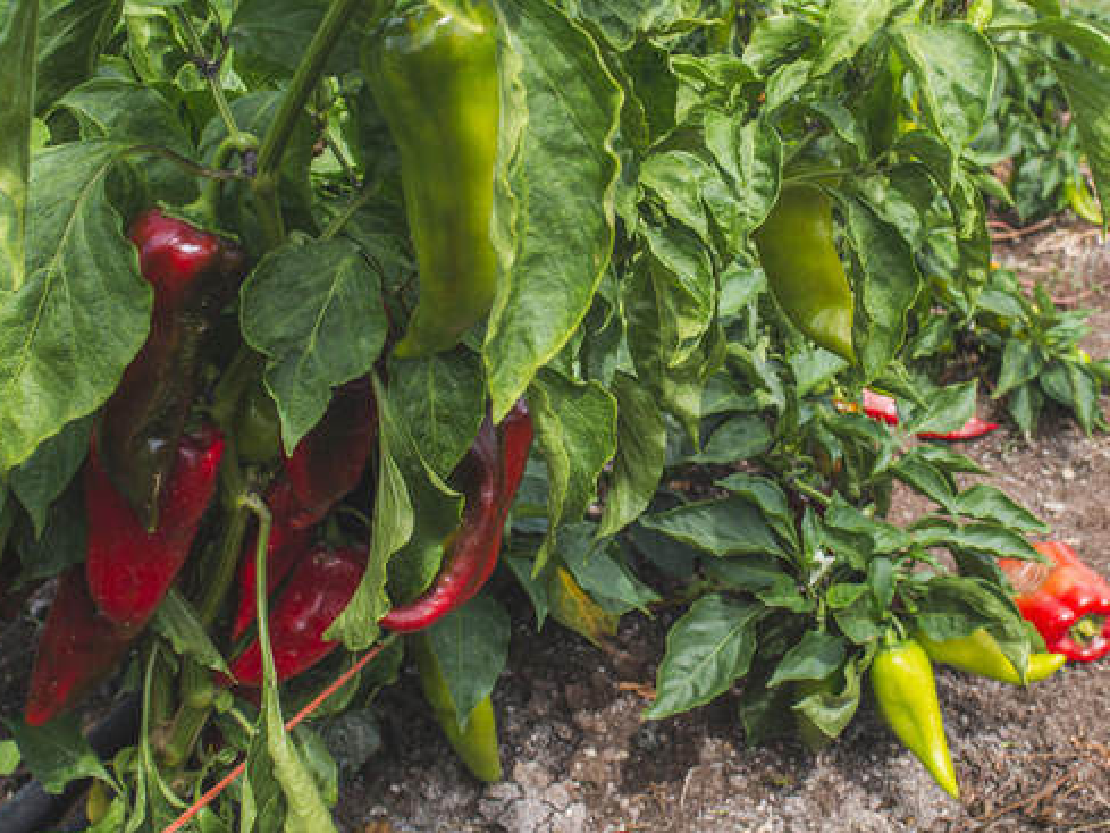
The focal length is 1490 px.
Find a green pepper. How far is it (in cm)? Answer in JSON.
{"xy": [446, 160], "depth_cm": 54.1}
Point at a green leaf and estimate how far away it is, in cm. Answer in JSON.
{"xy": [552, 191], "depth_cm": 50.7}
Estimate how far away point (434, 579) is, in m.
0.719
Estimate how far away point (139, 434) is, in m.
0.649
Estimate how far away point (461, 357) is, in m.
0.631
